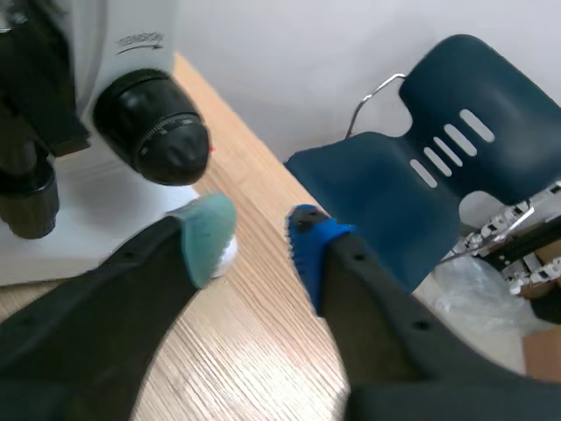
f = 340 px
> Farther one, point (482, 169) or point (331, 106)?
1: point (331, 106)
2: point (482, 169)
1
> Point (523, 58): less than 200 cm from camera?
1: Yes
2: No
1
> closer to camera: point (62, 230) or point (245, 390)?
1: point (245, 390)
2: point (62, 230)
2
> Which is the far one, point (198, 333) or point (443, 227)?
1: point (198, 333)
2: point (443, 227)
2
> Point (482, 169) and point (245, 390): distance?
1: 91.0 cm
2: 131.4 cm
1
